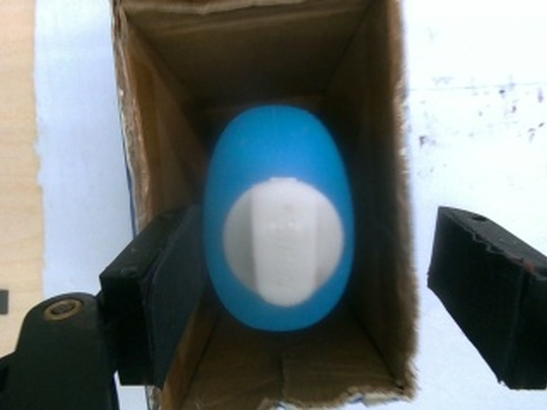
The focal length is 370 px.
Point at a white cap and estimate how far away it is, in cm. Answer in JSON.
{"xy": [284, 229], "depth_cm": 9.4}
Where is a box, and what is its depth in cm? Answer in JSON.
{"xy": [221, 55], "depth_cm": 17.8}
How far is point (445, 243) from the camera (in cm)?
9.5
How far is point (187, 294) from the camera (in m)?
0.088
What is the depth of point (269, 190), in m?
0.100
